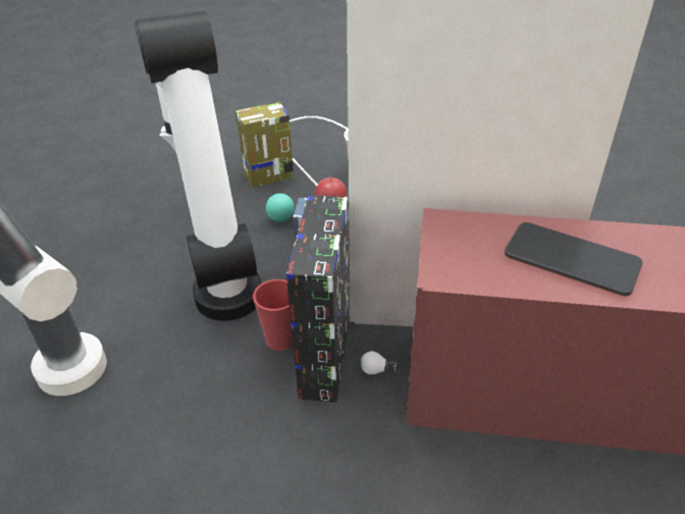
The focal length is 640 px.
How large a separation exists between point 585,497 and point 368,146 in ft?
1.790

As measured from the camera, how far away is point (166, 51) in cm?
90.1

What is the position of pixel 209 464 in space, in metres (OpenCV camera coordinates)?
(-0.184, 0.287, 0.890)

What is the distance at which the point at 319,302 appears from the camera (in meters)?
0.830

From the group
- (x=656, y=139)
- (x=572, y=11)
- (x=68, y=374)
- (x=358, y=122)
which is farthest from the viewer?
(x=656, y=139)

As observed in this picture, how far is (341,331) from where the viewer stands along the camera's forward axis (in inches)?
38.36

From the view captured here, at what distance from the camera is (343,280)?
0.937m

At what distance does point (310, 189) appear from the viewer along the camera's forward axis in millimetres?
1392

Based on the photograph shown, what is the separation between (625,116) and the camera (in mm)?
1615

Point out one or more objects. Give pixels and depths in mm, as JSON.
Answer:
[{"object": "phone", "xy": [575, 258], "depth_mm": 784}, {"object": "ball", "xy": [279, 207], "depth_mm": 1266}, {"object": "cup", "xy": [274, 318], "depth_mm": 984}, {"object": "box", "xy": [320, 297], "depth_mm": 823}]

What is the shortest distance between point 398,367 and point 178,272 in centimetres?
45.4

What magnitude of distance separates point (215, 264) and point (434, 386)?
0.400 m

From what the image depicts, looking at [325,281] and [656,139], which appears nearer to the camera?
[325,281]

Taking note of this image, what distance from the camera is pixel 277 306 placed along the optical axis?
1.050 metres

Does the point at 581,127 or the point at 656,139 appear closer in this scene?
the point at 581,127

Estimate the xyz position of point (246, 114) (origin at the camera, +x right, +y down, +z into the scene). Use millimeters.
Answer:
(-199, -294, 1329)

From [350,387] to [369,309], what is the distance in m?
0.140

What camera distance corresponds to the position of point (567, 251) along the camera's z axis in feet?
2.608
